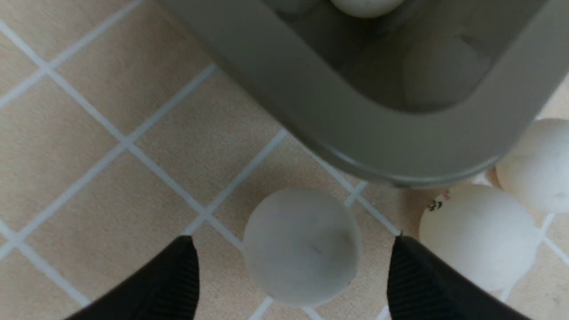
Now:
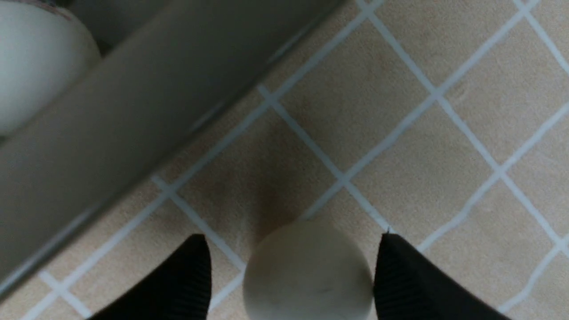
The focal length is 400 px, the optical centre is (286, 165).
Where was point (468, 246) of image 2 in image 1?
out of view
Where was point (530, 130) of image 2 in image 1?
out of view
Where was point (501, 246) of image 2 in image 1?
out of view
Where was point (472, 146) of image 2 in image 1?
out of view
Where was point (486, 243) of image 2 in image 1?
out of view
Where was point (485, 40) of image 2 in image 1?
out of view
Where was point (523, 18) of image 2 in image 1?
out of view
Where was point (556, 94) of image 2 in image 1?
out of view
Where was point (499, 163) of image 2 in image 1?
out of view
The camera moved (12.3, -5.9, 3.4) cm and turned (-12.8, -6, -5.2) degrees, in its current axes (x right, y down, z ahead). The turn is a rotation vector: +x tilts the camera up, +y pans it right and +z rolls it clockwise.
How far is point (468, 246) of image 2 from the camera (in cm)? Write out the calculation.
Match in image 1: out of view, so can't triangulate
Depth ≈ 15.1 cm
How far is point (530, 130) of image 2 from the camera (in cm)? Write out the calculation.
Match in image 1: out of view, so can't triangulate
Depth ≈ 15.3 cm
